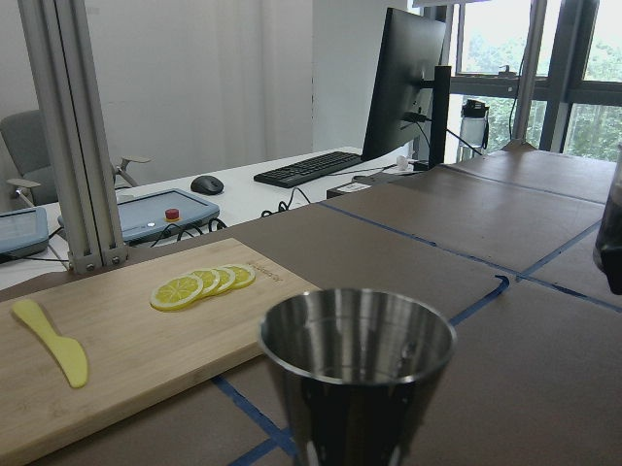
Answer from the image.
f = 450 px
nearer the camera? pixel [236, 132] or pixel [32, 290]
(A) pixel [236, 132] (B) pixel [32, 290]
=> (B) pixel [32, 290]
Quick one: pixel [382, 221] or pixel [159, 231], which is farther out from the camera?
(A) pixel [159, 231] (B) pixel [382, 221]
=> (A) pixel [159, 231]
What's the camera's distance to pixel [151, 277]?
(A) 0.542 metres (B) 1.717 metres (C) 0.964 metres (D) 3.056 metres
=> (A) 0.542 metres
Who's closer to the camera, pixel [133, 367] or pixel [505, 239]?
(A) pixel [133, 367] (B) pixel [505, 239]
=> (A) pixel [133, 367]
